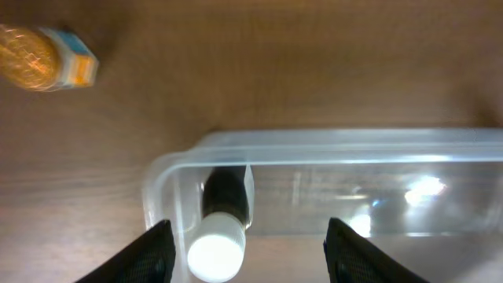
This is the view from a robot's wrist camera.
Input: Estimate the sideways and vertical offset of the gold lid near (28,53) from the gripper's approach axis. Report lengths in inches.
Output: left 5.9 in; up 2.0 in
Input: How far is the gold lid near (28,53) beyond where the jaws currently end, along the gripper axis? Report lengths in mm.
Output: 108 mm
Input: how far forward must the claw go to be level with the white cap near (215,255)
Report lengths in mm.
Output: 24 mm
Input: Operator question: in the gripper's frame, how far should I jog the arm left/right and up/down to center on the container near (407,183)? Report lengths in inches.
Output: right 6.1 in; down 2.9 in
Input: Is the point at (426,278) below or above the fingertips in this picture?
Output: below
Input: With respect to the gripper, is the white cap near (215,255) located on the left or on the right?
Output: left
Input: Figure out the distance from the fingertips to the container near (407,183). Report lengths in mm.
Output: 219 mm
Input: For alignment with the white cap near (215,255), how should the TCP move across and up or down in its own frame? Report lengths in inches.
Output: left 0.7 in; down 1.6 in
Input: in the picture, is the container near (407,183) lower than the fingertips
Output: no
